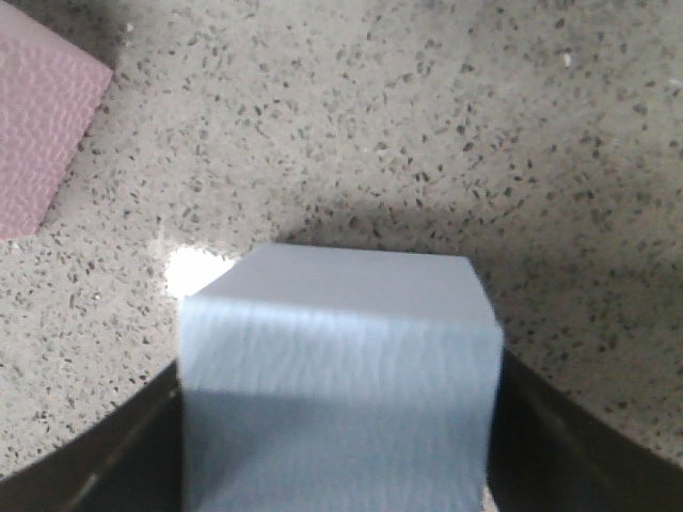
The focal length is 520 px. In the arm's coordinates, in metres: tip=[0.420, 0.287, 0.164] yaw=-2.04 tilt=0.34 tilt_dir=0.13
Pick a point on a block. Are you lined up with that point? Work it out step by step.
Block: pixel (336, 364)
Going straight down, the gripper lands at: (351, 387)
Offset right in the image ~ 0.001 m
Offset up in the image ~ 0.012 m
Image right, in the arm's axes = (cos(yaw), sin(yaw)) = (cos(-2.04), sin(-2.04)) = (-0.452, -0.892)
Image up, in the arm's axes = (-sin(yaw), cos(yaw)) = (0.892, -0.452)
Move = offset right * image right + offset up * image up = 0.001 * (-0.452, -0.892) + 0.012 * (0.892, -0.452) = (0.010, -0.006) m
Goal = tip + move = (0.420, 0.287) + (0.010, -0.006) = (0.430, 0.281) m
Distance to move = sqrt(0.010**2 + (-0.006)**2) = 0.012 m
Lined up (within 0.02 m)? 0.012 < 0.02, so yes
